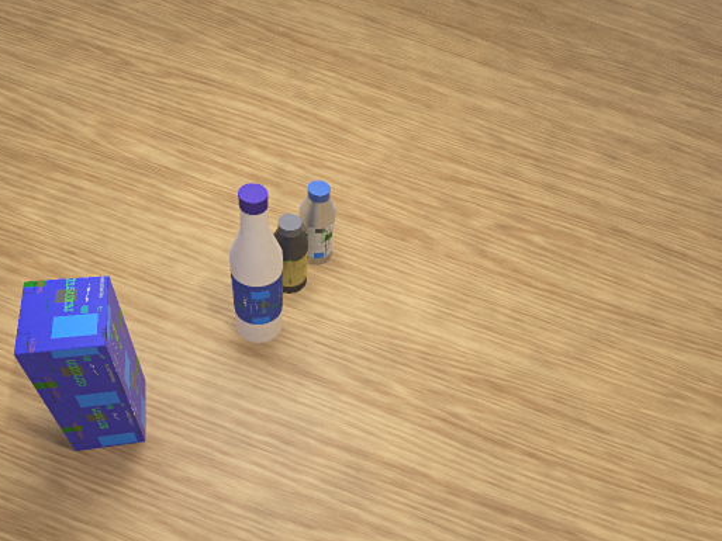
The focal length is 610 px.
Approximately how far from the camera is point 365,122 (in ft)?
3.73

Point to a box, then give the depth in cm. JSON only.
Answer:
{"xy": [82, 360], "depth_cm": 56.0}

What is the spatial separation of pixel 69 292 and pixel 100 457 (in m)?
0.21

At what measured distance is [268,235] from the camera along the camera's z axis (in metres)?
0.69

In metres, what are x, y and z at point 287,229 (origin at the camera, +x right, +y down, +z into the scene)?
(-0.091, -0.050, 0.781)

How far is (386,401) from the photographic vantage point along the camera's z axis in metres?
0.76

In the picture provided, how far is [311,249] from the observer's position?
87.5cm

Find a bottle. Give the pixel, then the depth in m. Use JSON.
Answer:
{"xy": [293, 252], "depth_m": 0.800}

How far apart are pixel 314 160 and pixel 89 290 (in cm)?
53.5

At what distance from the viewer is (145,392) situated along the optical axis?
2.421ft

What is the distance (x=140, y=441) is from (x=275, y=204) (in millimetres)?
422

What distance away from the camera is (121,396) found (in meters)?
0.62

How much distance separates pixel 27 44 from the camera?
1.17m

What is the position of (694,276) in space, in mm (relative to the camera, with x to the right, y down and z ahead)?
(550, 9, 972)

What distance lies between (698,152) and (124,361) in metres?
1.13

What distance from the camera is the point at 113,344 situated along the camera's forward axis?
58.2cm
